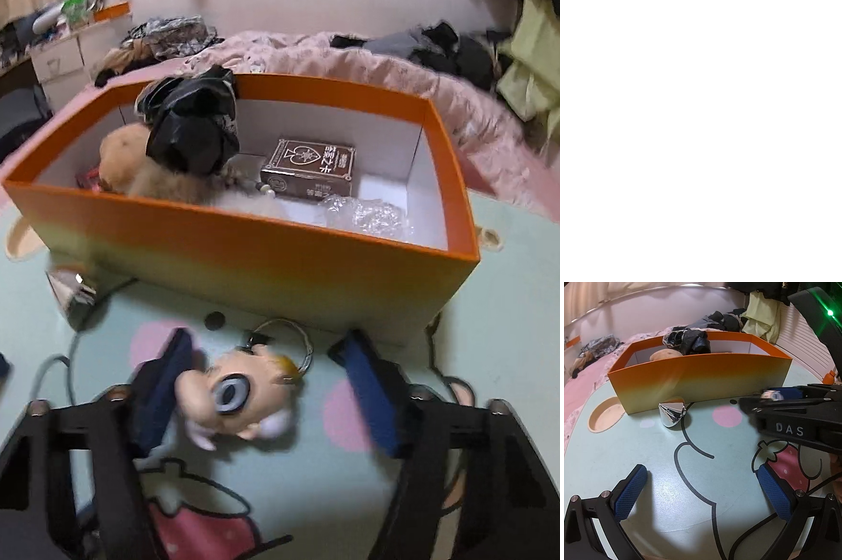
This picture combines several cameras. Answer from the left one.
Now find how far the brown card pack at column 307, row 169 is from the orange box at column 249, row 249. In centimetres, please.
Estimated: 10 cm.
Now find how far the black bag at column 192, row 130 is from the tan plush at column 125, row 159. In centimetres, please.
Estimated: 5 cm.
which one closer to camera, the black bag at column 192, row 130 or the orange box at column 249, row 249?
It's the orange box.
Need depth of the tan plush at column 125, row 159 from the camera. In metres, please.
Depth: 0.14 m.
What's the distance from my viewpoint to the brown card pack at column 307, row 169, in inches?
Somewhere near 7 in.
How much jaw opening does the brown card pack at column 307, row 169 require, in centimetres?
5 cm, roughly.
